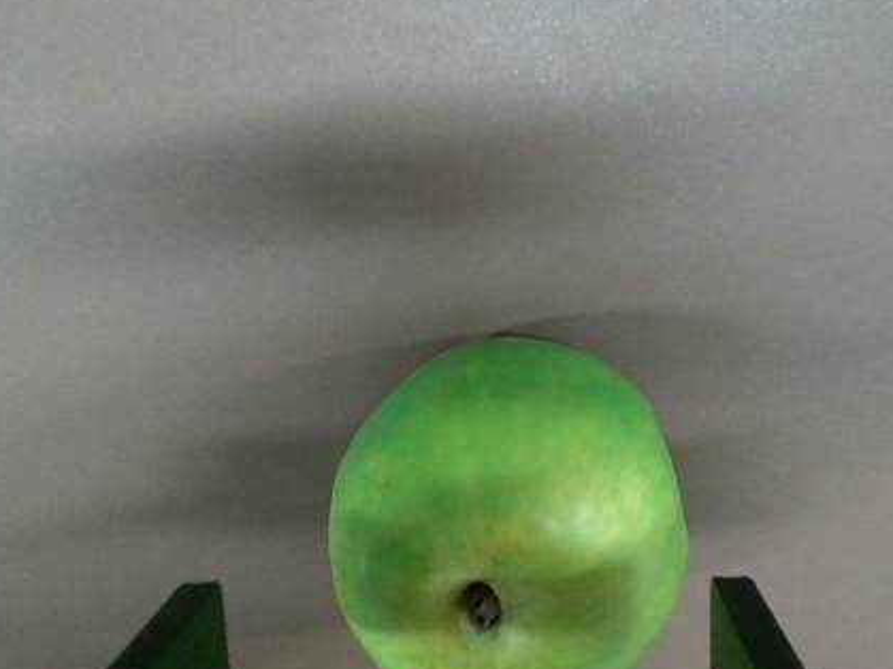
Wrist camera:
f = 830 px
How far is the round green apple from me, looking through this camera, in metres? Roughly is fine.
The camera sees the round green apple at a depth of 0.16 m.
